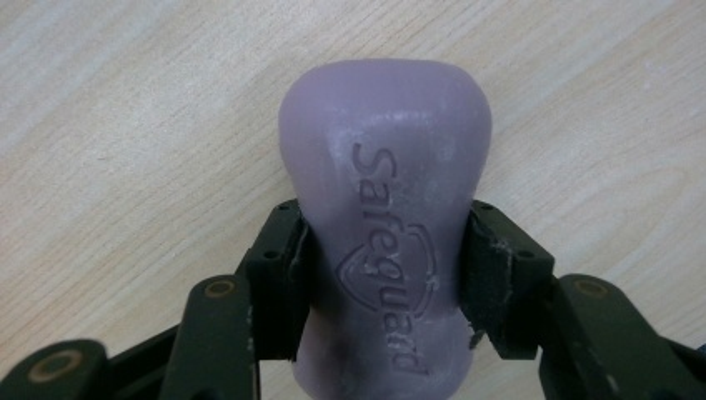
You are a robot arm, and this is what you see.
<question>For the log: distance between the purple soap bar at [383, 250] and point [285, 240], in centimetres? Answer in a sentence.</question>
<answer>The 3D distance between the purple soap bar at [383, 250] and point [285, 240] comes to 2.1 cm.</answer>
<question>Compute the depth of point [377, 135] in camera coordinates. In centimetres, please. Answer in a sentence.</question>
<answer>Relative to the camera, point [377, 135] sits at a depth of 7.2 cm.</answer>
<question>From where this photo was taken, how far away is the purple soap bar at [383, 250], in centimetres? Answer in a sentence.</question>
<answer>The camera is separated from the purple soap bar at [383, 250] by 7.8 cm.</answer>
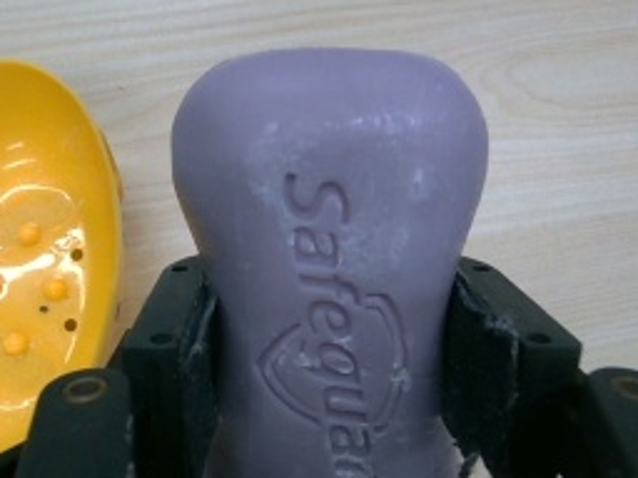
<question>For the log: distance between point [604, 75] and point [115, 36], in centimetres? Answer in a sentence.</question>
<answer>The 3D distance between point [604, 75] and point [115, 36] comes to 21.9 cm.</answer>
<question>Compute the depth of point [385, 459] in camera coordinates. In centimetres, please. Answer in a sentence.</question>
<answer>Relative to the camera, point [385, 459] sits at a depth of 8.2 cm.</answer>
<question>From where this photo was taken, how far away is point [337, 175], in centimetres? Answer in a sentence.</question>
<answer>The camera is separated from point [337, 175] by 7.5 cm.</answer>
